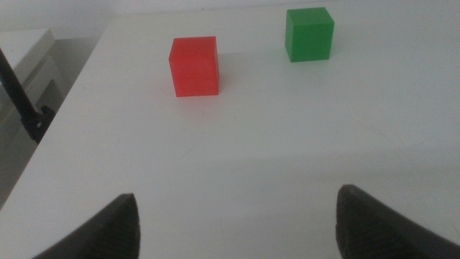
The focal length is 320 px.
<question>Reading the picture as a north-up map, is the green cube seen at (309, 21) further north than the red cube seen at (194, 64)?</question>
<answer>yes</answer>
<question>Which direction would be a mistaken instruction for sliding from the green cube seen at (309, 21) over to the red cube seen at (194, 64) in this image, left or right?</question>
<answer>right</answer>
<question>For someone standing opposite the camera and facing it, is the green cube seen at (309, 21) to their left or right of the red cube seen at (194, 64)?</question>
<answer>left</answer>
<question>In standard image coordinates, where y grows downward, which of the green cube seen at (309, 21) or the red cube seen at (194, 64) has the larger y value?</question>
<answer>the red cube</answer>
